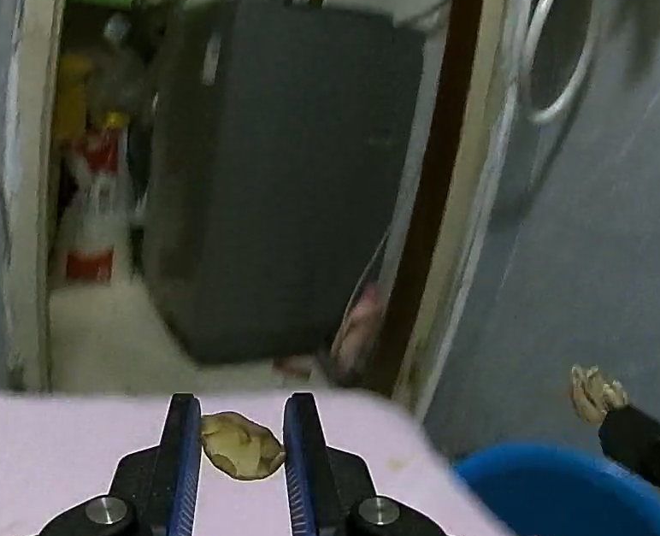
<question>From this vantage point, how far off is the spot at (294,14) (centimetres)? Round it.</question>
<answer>It's roughly 99 centimetres from the lens.</answer>
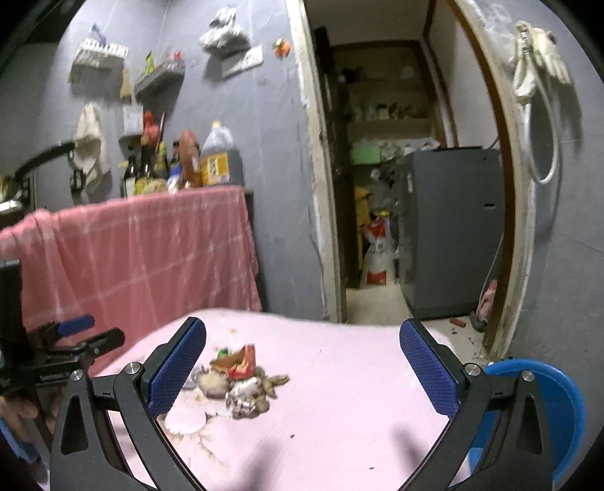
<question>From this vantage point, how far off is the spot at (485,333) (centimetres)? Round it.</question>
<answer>It's roughly 74 centimetres from the lens.</answer>
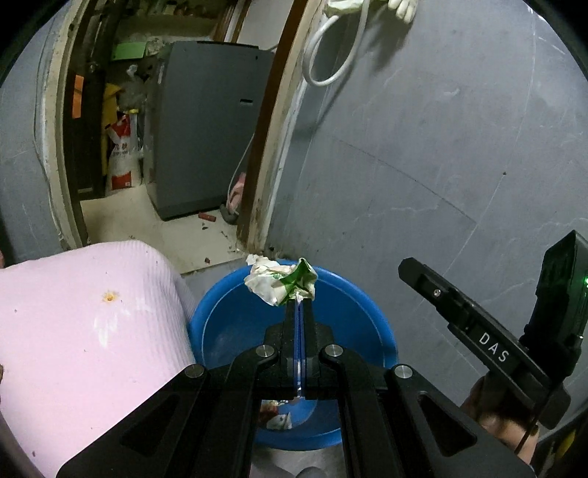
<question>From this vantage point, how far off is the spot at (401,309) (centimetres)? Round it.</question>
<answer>It's roughly 60 centimetres from the lens.</answer>
